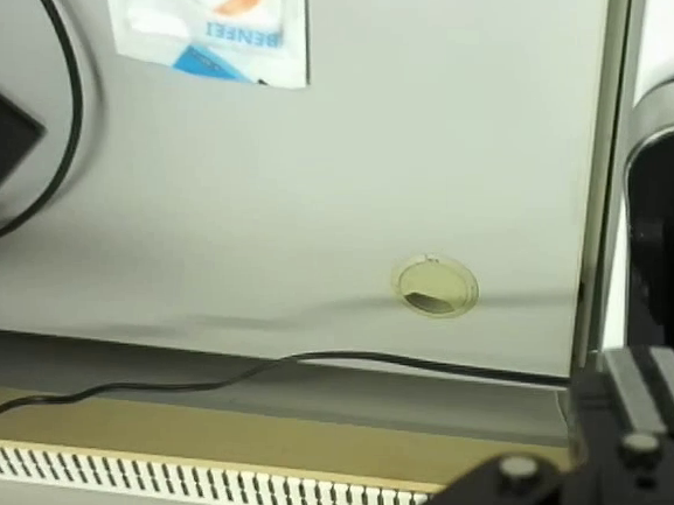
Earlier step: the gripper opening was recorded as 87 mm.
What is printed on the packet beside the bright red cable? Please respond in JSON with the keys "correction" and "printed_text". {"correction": "No red cable is visible; the cables in view are black.", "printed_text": "BENFEI, appearing upside down"}
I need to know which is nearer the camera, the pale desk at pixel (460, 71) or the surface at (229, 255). the pale desk at pixel (460, 71)
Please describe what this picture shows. The picture shows a pale grey desk-like surface with a round yellowish cable-hole cover, a partly visible packet and black cables, with parts of a dark device at the right edge.
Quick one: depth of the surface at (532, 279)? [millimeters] 691 mm
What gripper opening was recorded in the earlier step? The recorded gripper opening was 87 mm.
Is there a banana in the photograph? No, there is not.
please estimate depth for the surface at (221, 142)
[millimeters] 700 mm
